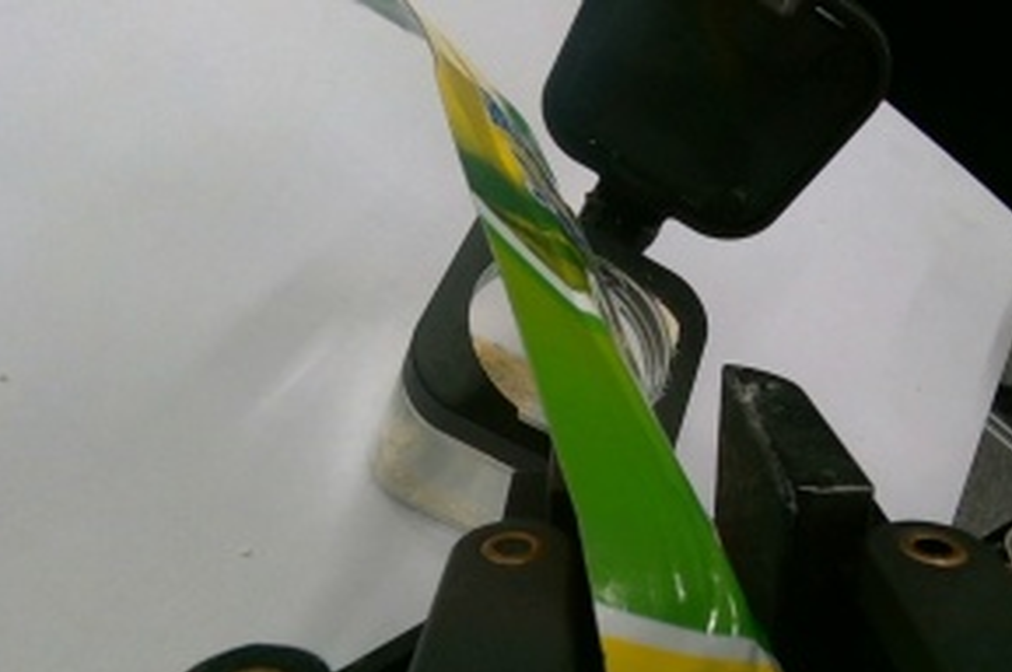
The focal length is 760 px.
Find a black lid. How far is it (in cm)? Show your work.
Position in the image: (709, 96)
Opposite edges: (548, 119), (863, 119)
Apparent size = 863 - 548 = 315 px
Real size ≈ 8.1 cm
Depth = focal length · real size / apparent size = 760 · 8.1 / 315 = 19.5 cm
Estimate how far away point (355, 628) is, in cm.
23.3
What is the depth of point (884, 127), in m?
0.43
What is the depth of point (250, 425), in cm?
24.3
